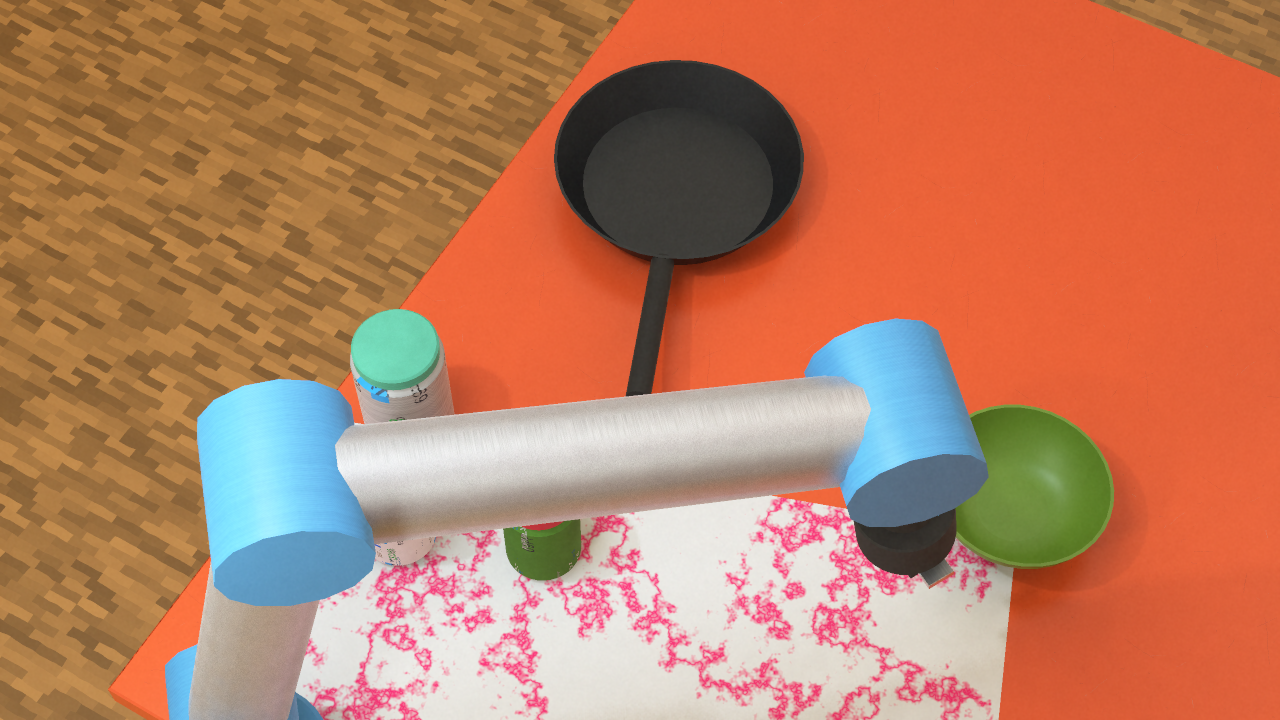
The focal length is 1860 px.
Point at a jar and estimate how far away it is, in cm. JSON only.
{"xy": [400, 368], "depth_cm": 155.6}
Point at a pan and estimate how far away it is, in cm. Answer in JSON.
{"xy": [676, 173], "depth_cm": 182.5}
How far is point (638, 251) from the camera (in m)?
1.73
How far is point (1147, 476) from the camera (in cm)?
165.7
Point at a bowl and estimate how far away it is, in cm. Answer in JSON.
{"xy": [1035, 489], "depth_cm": 164.5}
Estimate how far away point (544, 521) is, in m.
1.17
